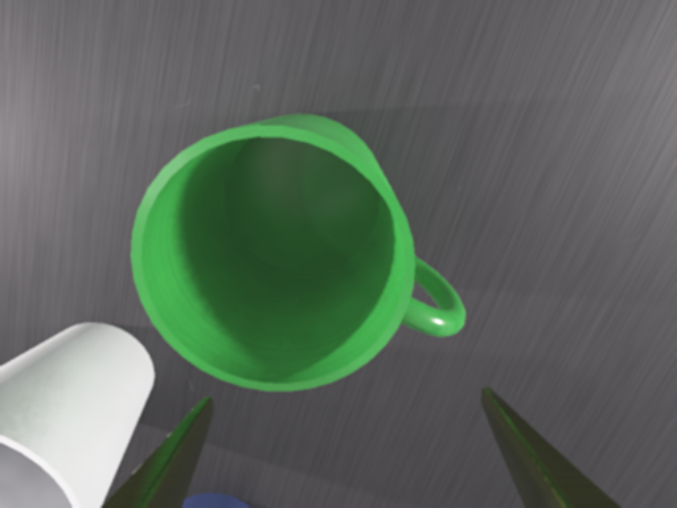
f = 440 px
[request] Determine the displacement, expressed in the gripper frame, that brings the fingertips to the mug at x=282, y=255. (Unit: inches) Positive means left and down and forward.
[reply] (1.3, -0.3, 4.6)
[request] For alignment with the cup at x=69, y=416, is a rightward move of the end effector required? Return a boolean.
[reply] false
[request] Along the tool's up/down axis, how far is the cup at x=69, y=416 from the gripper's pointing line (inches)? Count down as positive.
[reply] 1.6
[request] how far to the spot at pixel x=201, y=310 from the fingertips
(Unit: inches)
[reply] 2.7
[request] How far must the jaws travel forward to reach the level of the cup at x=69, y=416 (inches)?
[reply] 1.9
